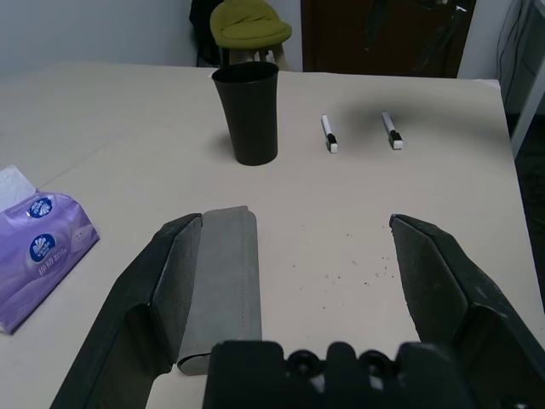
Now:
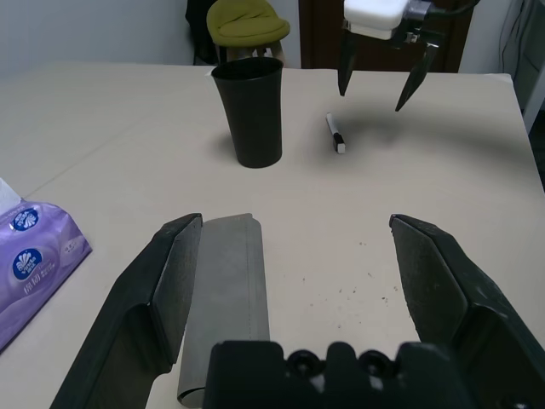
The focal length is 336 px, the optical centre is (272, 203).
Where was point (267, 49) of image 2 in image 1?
[269, 52]
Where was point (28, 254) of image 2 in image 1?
[43, 239]
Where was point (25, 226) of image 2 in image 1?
[41, 213]
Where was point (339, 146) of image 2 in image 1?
[332, 145]
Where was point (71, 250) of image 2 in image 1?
[81, 238]
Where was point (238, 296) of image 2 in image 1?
[233, 278]
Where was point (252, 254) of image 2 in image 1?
[247, 242]
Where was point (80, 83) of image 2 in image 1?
[86, 83]
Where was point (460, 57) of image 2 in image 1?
[459, 60]
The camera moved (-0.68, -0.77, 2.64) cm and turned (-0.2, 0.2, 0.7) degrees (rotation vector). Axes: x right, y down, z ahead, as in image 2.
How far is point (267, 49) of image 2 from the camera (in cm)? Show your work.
Match in image 1: (269, 52)
Lens distortion: small
With the camera's turn undone = (269, 52) rotated by (0.2, -0.2, -0.7) degrees = (266, 51)
Parallax in y = 51 − 49 = 2 px, too small to triangulate
Depth by eye ≈ 169.1 cm
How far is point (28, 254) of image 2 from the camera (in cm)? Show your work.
Match in image 1: (43, 239)
Lens distortion: small
With the camera's turn undone = (43, 239) rotated by (0.2, -0.2, -0.7) degrees = (42, 241)
Parallax in x = 42 − 28 = 14 px
Pixels from centre = 42 − 272 = -230 px
Depth = (focal length × move right − pixels from centre × move ahead) / parallax = (336 × (-0.68) − (-230) × 2.64) / 14 = (-228.48 − (-607.2)) / 14 = 378.72 / 14 = 27.1 cm
